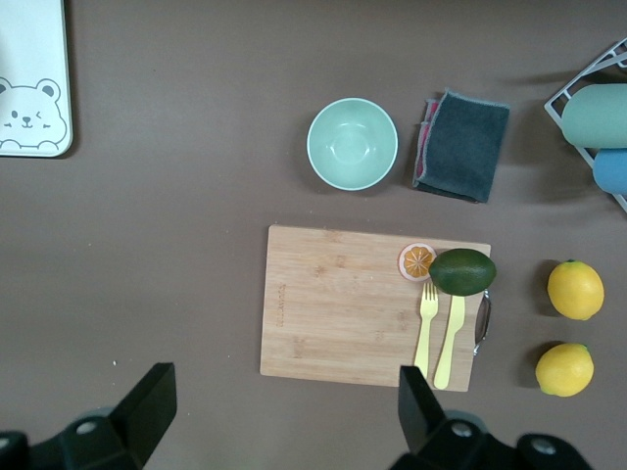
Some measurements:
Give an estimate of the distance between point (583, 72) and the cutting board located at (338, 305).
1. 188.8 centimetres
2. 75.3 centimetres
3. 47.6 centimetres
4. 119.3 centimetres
3. 47.6 centimetres
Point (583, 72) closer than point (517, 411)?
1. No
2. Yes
2. Yes
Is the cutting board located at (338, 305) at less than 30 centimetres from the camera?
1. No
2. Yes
1. No
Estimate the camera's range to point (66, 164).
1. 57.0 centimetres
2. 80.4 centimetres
1. 57.0 centimetres
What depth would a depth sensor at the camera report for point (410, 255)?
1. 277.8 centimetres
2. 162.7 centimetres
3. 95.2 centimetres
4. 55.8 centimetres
4. 55.8 centimetres
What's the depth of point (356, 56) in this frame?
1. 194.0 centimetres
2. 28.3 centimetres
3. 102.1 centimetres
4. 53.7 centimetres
4. 53.7 centimetres
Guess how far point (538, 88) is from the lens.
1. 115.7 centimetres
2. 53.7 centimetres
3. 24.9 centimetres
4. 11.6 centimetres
2. 53.7 centimetres
